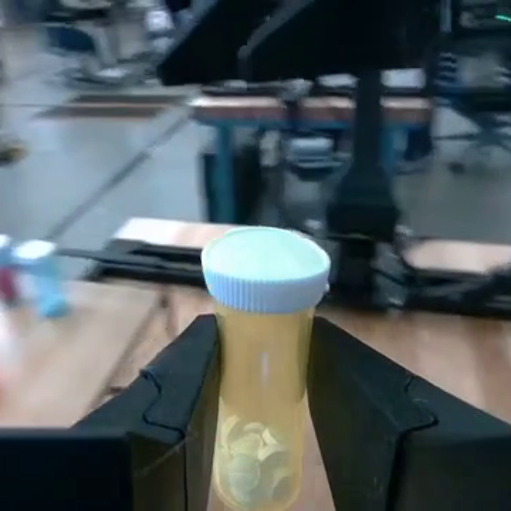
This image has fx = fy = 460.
The camera is separated from the yellow pill bottle at [267, 264] by 0.09 m.
The camera is separated from the bluish bottle at [33, 253] by 0.35 m.
In reality, the bluish bottle at [33, 253] is 0.03 m wide.
End to end, the bluish bottle at [33, 253] spans about 0.07 m.
